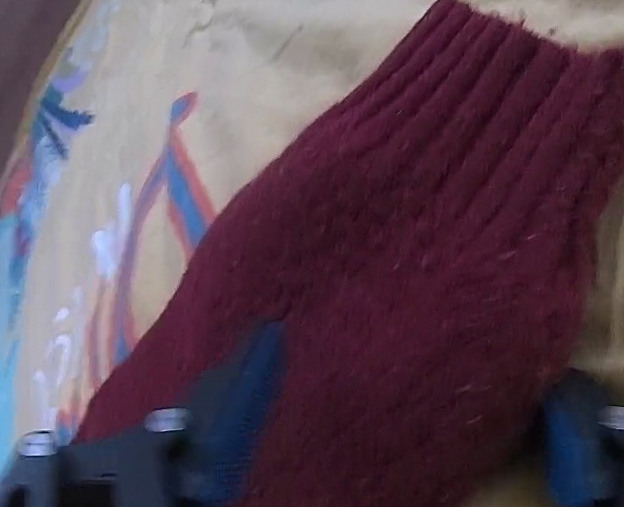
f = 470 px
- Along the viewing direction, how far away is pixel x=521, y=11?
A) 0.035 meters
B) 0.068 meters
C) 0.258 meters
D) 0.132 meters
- D
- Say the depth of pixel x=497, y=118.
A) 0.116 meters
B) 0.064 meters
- A
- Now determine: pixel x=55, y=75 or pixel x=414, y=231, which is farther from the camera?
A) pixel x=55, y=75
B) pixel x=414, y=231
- A
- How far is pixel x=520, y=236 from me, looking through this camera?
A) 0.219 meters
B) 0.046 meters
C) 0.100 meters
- C
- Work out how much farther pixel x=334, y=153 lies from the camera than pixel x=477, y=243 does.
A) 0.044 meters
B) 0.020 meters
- A
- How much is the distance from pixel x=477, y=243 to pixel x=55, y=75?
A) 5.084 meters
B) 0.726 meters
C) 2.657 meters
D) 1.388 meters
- D
